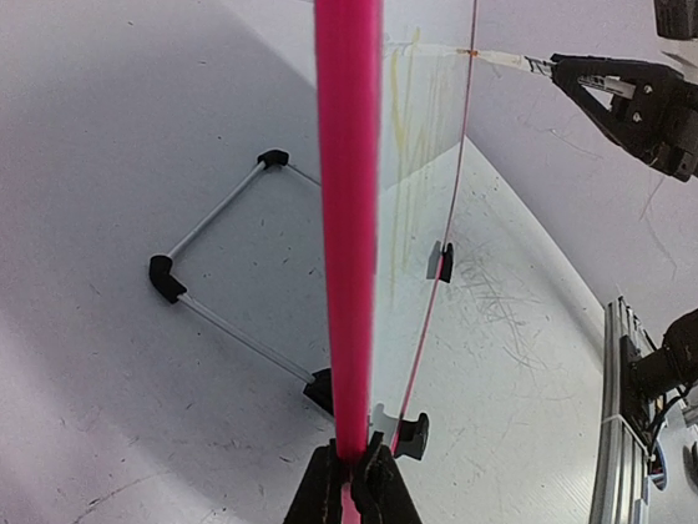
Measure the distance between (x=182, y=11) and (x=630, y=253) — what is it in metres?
0.726

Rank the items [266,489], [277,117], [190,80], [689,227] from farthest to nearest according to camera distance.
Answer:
1. [689,227]
2. [277,117]
3. [190,80]
4. [266,489]

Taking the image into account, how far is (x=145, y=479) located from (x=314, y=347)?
12.0 centimetres

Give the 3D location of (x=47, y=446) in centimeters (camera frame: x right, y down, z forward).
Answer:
(-11.7, 7.3, 12.7)

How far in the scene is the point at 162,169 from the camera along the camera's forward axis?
9.45 inches

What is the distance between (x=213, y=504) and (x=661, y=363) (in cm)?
55.8

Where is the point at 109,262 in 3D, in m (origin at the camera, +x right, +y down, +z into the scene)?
(-0.118, 0.001, 0.187)

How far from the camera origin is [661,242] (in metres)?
0.566

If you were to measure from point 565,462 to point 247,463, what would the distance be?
0.971 feet

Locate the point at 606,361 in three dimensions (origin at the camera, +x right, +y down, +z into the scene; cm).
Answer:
(36.1, 14.3, 51.2)

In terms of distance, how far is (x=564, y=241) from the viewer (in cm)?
65.8

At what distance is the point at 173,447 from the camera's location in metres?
0.161

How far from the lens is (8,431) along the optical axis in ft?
0.390

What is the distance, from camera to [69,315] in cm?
16.1

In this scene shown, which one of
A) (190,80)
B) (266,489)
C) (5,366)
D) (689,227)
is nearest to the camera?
(5,366)

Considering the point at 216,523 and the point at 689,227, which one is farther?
the point at 689,227

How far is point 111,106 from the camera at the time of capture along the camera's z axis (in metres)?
0.238

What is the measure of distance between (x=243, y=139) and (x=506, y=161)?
49.9cm

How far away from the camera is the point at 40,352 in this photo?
14.4 cm

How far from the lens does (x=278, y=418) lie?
0.656 feet

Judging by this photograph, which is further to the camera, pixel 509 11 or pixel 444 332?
pixel 509 11

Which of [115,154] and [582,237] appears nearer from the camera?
[115,154]

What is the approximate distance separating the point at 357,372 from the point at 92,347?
15.0 cm
